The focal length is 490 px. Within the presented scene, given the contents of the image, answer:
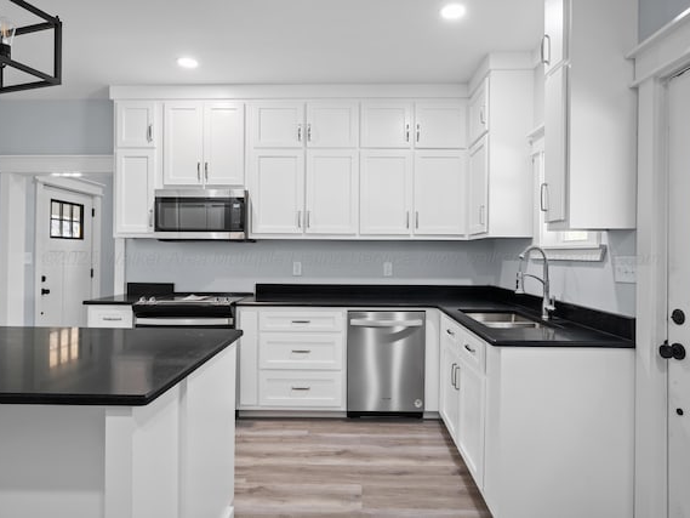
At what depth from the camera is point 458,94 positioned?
372 centimetres

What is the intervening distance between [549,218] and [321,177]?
1.94 meters

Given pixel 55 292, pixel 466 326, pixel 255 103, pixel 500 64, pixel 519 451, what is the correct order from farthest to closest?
pixel 55 292 > pixel 255 103 > pixel 500 64 > pixel 466 326 > pixel 519 451

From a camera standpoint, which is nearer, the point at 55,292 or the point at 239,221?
the point at 239,221

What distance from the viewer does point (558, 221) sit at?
2181 mm

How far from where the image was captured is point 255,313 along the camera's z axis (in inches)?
141

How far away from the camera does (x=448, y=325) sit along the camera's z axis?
320cm

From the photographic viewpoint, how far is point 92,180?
19.1 feet

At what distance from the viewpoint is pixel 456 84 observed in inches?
146

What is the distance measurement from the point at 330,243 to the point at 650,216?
2.56 meters

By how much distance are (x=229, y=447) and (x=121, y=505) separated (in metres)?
0.89

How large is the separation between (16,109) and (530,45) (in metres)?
4.12

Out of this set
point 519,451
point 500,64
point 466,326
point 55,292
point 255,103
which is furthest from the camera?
point 55,292

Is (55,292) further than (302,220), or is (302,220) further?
(55,292)

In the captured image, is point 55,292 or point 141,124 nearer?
point 141,124

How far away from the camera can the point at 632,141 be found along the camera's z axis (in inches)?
80.5

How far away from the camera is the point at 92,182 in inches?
228

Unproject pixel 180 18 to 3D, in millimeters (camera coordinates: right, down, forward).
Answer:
(-923, -1345, 2743)

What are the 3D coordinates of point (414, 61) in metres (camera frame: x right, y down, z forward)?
(0.47, -1.34, 3.30)

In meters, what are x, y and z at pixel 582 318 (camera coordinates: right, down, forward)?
(1.21, 0.30, 2.47)

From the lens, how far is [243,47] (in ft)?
10.2

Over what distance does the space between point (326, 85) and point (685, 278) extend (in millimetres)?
2786

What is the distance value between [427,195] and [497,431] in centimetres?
210
